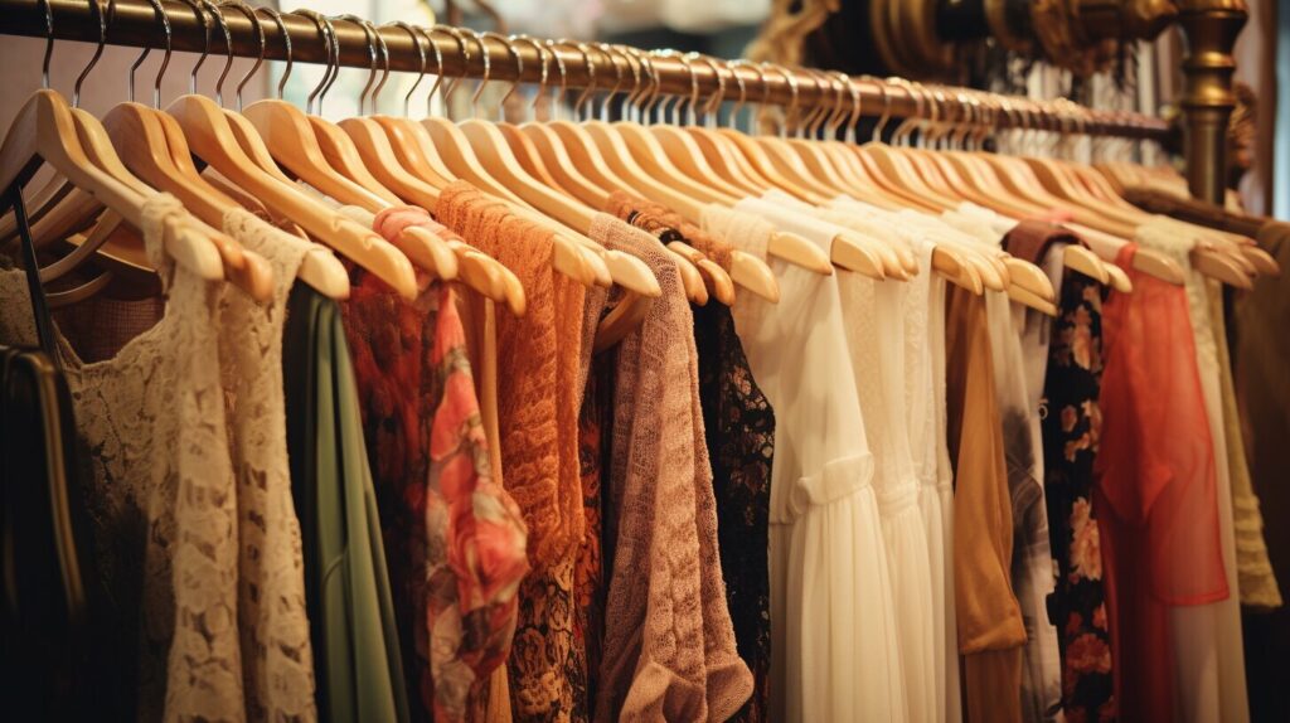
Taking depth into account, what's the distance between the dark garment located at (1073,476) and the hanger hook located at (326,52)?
0.97 meters
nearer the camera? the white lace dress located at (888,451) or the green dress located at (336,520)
the green dress
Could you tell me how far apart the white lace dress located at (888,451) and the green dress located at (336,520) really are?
0.64 meters
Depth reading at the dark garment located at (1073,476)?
2.00 meters
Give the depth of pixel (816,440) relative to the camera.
1.82 meters
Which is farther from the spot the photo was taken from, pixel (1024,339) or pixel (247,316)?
pixel (1024,339)
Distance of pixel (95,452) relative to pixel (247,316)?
0.25 meters
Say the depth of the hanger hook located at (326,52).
1.85 meters
